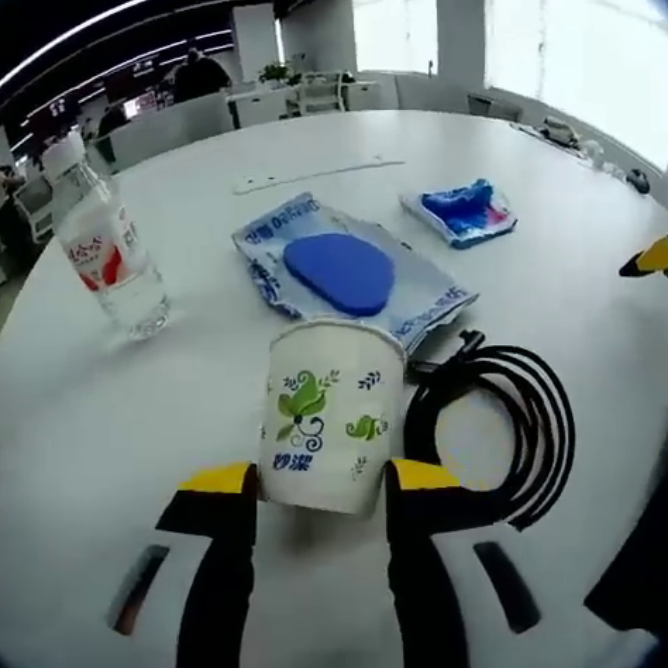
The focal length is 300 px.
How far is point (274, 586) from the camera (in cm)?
11.1
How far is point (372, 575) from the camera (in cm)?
11.4
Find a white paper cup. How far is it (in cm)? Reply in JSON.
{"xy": [336, 371], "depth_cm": 10.8}
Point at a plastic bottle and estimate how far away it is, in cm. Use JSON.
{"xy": [92, 223], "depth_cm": 14.1}
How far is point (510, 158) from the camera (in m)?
0.517
